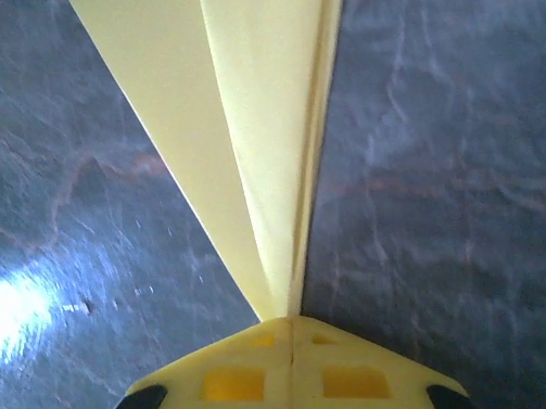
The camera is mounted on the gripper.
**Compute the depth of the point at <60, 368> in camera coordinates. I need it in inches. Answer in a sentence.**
The point at <60, 368> is at a depth of 6.5 inches.

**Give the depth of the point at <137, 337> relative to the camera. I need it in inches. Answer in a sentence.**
The camera is separated from the point at <137, 337> by 5.2 inches.

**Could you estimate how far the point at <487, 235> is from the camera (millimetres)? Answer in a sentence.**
Relative to the camera, the point at <487, 235> sits at a depth of 67 millimetres.

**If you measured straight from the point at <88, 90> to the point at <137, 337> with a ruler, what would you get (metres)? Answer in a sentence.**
The distance of the point at <88, 90> from the point at <137, 337> is about 0.073 metres.

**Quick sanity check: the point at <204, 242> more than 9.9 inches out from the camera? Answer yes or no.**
no

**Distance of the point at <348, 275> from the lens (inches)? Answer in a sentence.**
In this image, the depth of the point at <348, 275> is roughly 3.3 inches.

